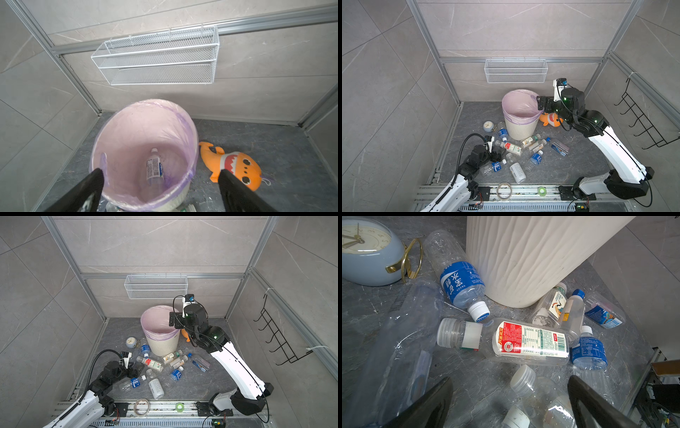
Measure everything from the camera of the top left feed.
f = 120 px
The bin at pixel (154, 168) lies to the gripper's left.
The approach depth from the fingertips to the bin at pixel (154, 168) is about 24.9 cm.
